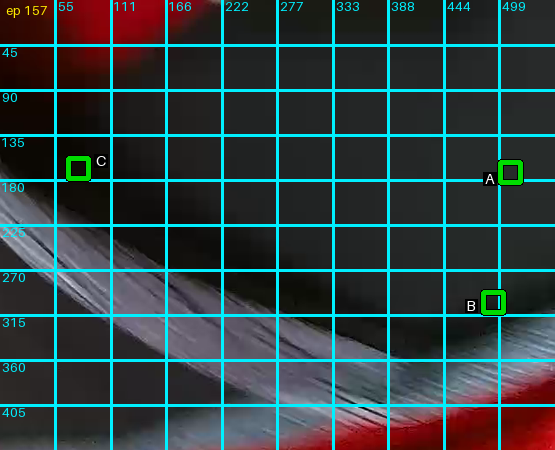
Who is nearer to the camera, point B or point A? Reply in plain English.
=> point A
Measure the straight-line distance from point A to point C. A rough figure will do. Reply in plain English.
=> My estimate is 15 cm.
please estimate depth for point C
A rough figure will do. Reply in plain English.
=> Approximately 18 cm.
